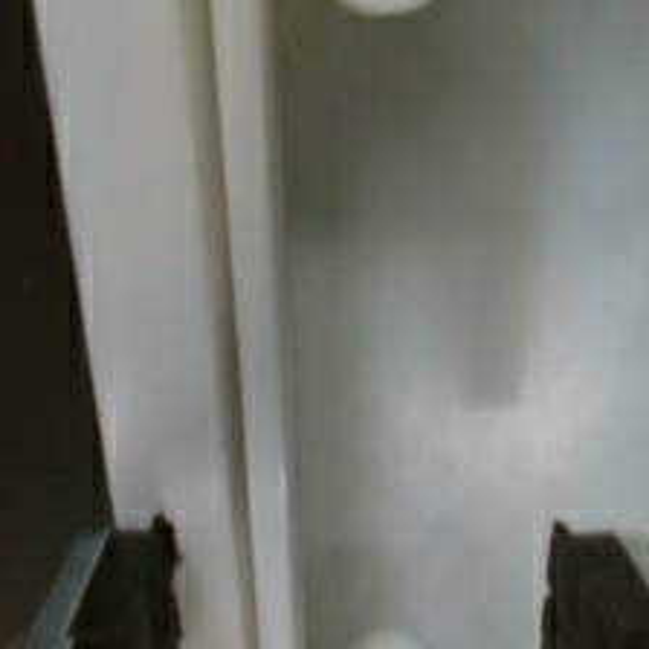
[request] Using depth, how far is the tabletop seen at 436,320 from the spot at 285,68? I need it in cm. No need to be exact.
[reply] 4 cm
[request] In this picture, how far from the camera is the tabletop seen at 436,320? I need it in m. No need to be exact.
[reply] 0.10 m
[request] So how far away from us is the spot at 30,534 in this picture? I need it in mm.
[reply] 115 mm
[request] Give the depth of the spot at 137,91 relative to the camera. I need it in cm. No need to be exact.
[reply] 7 cm
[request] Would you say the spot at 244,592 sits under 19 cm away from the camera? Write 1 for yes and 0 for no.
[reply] 1
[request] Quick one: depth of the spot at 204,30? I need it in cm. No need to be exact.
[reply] 6 cm
